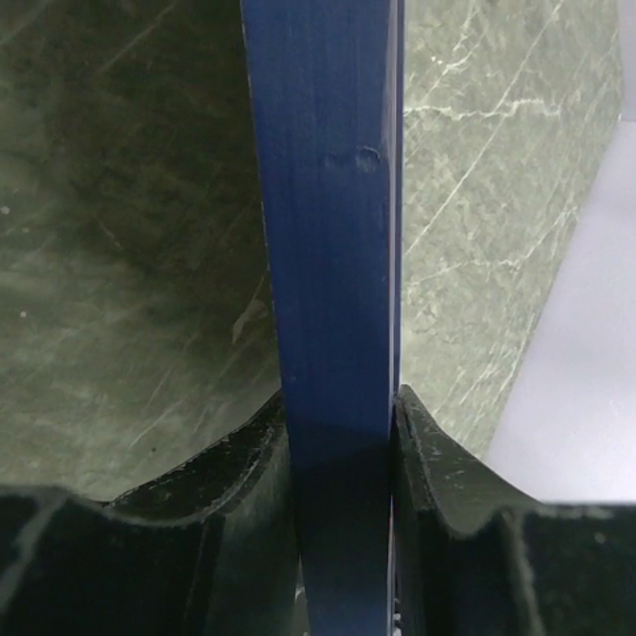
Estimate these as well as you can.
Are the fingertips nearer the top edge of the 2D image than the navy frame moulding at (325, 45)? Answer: nope
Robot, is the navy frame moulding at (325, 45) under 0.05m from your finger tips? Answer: nope
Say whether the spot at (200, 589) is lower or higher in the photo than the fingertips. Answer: lower
